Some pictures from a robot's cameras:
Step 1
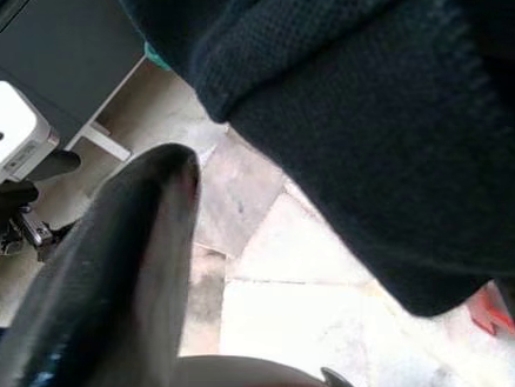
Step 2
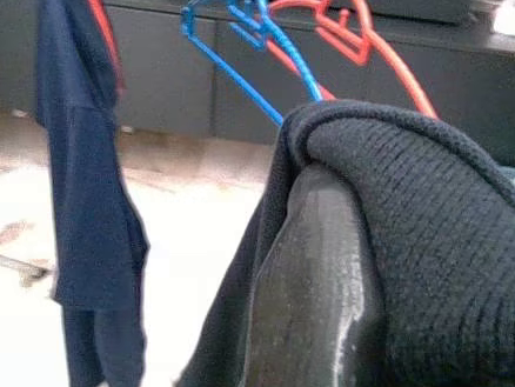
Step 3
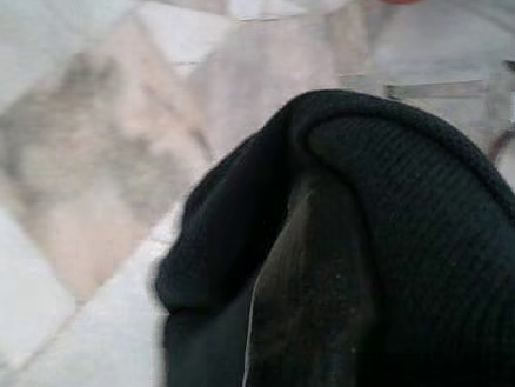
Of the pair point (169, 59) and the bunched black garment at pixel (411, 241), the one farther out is point (169, 59).
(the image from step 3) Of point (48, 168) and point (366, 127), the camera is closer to point (366, 127).
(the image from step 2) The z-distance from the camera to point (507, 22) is 1.098 m.
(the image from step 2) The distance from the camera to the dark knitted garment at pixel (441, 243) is 0.057 m.
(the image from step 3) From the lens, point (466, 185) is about 0.062 m away.
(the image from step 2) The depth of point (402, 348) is 0.061 m.
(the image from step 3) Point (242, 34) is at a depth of 0.841 m.
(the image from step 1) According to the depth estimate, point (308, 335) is 0.820 m from the camera.
